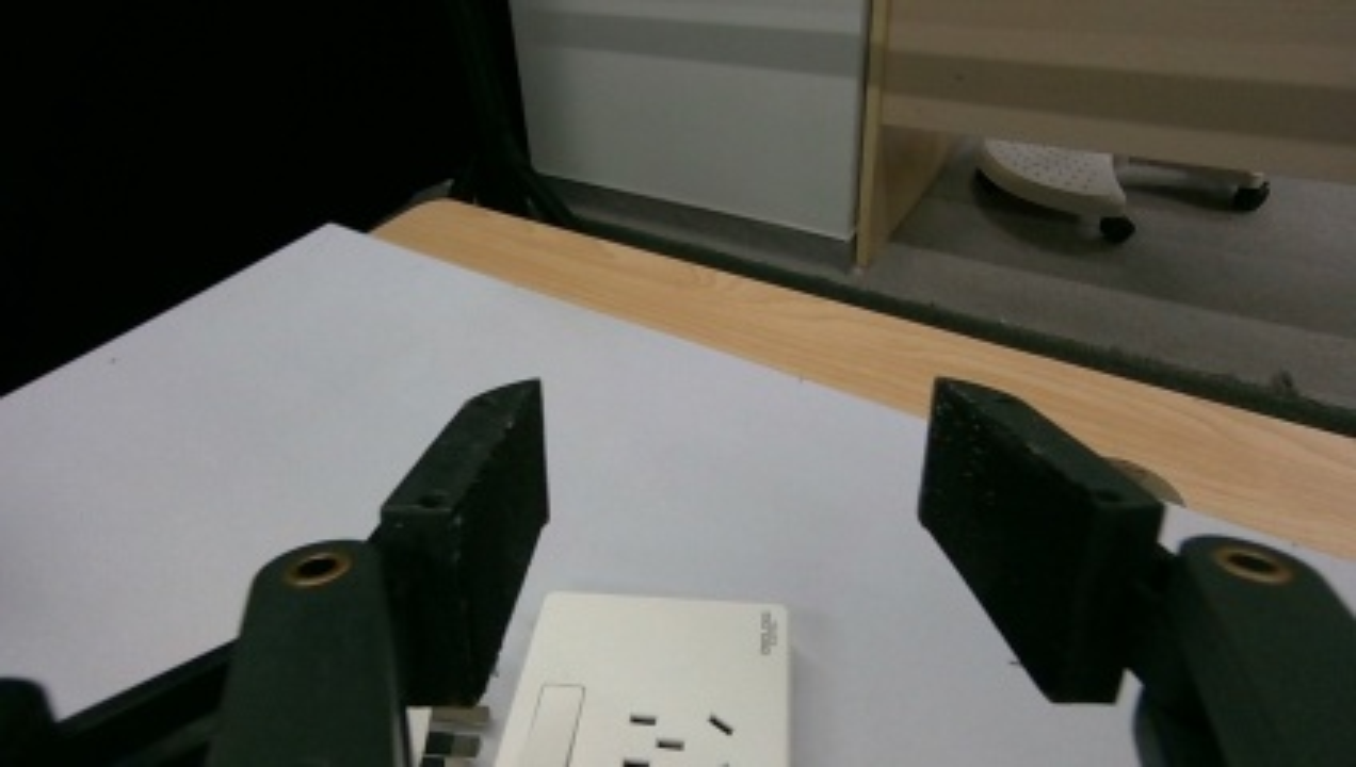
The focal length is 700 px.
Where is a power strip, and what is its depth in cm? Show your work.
Pixel: (657, 675)
Endpoints: (522, 679), (788, 679)
Size in pixels = 788 - 522 = 266 px
Real size ~ 8.3 cm
Depth = focal length * real size / size in pixels = 700 * 8.3 / 266 = 21.8 cm
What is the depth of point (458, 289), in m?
0.449
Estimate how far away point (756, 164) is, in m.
1.488
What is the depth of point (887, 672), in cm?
23.5
